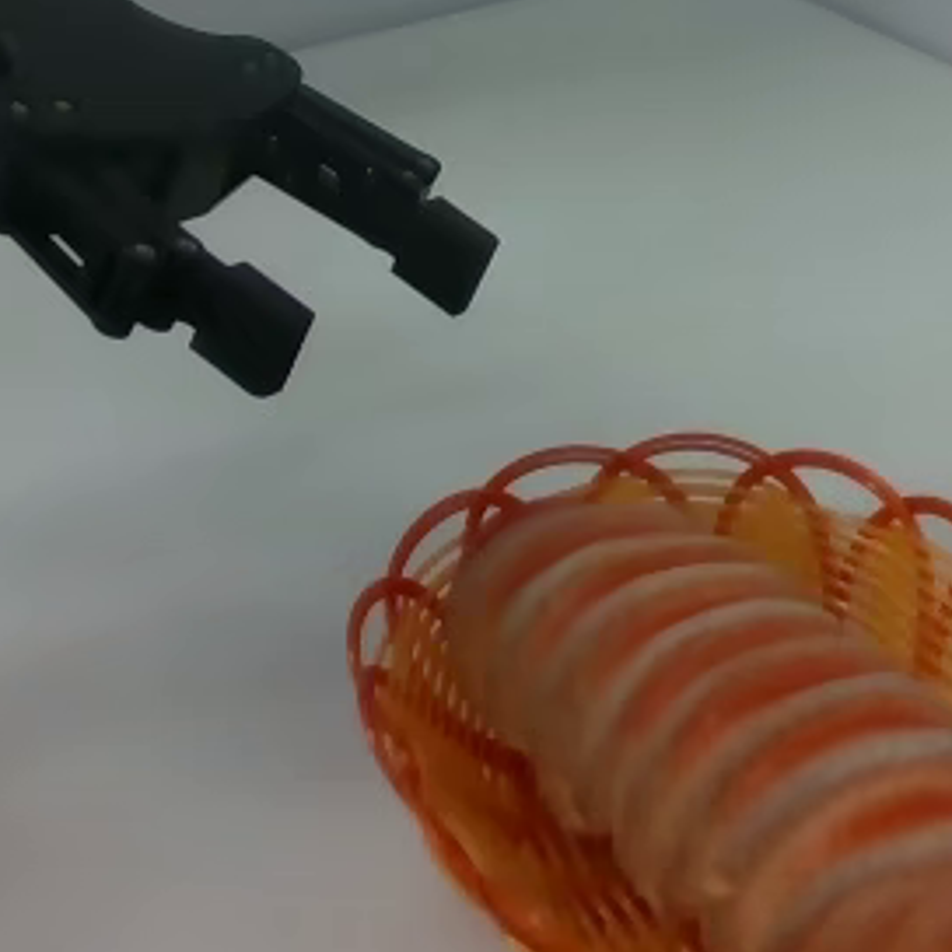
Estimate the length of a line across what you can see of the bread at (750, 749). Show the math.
Physical span ≈ 5.9 cm
Endpoints: (632, 873), (859, 636)
Span in pixels = √((859 - 632)² + (873 - 636)²) = 328 px
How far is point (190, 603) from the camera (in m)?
0.52
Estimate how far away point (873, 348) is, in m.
0.60
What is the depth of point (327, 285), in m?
0.68
